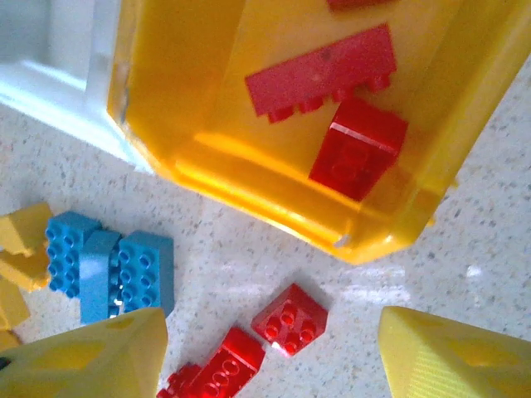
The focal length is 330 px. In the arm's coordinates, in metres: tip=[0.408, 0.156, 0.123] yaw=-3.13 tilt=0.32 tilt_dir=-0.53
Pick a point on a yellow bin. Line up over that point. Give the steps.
Yellow bin: pixel (250, 177)
Going straight down, the gripper lands at: (310, 233)
Gap right in the picture: about -0.031 m
Gap up in the picture: about 0.025 m
Picture right, in the arm's axes = (cos(yaw), sin(yaw)) = (cos(-3.13), sin(-3.13)) = (-1.000, -0.012)
Picture up, in the arm's axes = (-sin(yaw), cos(yaw)) = (0.012, -1.000)
Move = gap right * picture right + gap up * picture up = -0.031 * (-1.000, -0.012) + 0.025 * (0.012, -1.000) = (0.031, -0.025) m
New position = tip + move = (0.408, 0.156) + (0.031, -0.025) = (0.439, 0.131) m
Length of the move = sqrt(0.031^2 + (-0.025)^2) = 0.040 m
Lined up to begin with (within 0.02 m)? 0.040 >= 0.02, so no
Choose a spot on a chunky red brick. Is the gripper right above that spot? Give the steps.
Chunky red brick: pixel (358, 149)
Going straight down, the gripper lands at: (310, 233)
Gap right in the picture: about 0.019 m
Gap up in the picture: about 0.039 m
Picture right, in the arm's axes = (cos(yaw), sin(yaw)) = (cos(-3.13), sin(-3.13)) = (-1.000, -0.012)
Picture up, in the arm's axes = (-sin(yaw), cos(yaw)) = (0.012, -1.000)
Move = gap right * picture right + gap up * picture up = 0.019 * (-1.000, -0.012) + 0.039 * (0.012, -1.000) = (-0.019, -0.039) m
New position = tip + move = (0.408, 0.156) + (-0.019, -0.039) = (0.389, 0.117) m
Length of the move = sqrt((-0.019)^2 + (-0.039)^2) = 0.043 m
Lined up (within 0.02 m)? 0.043 >= 0.02, so no
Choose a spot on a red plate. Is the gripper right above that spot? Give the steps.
Red plate: pixel (319, 75)
Going straight down, the gripper lands at: (310, 233)
Gap right in the picture: about 0.002 m
Gap up in the picture: about 0.072 m
Picture right, in the arm's axes = (cos(yaw), sin(yaw)) = (cos(-3.13), sin(-3.13)) = (-1.000, -0.012)
Picture up, in the arm's axes = (-sin(yaw), cos(yaw)) = (0.012, -1.000)
Move = gap right * picture right + gap up * picture up = 0.002 * (-1.000, -0.012) + 0.072 * (0.012, -1.000) = (-0.001, -0.072) m
New position = tip + move = (0.408, 0.156) + (-0.001, -0.072) = (0.407, 0.084) m
Length of the move = sqrt((-0.001)^2 + (-0.072)^2) = 0.072 m
Lined up (within 0.02 m)? 0.072 >= 0.02, so no
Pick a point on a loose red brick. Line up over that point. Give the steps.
Loose red brick: pixel (290, 318)
Going straight down, the gripper lands at: (310, 233)
Gap right in the picture: about -0.014 m
Gap up in the picture: about -0.068 m
Picture right, in the arm's axes = (cos(yaw), sin(yaw)) = (cos(-3.13), sin(-3.13)) = (-1.000, -0.012)
Picture up, in the arm's axes = (-sin(yaw), cos(yaw)) = (0.012, -1.000)
Move = gap right * picture right + gap up * picture up = -0.014 * (-1.000, -0.012) + (-0.068) * (0.012, -1.000) = (0.013, 0.068) m
New position = tip + move = (0.408, 0.156) + (0.013, 0.068) = (0.421, 0.224) m
Length of the move = sqrt(0.013^2 + 0.068^2) = 0.069 m
Lined up to begin with (within 0.02 m)? 0.069 >= 0.02, so no
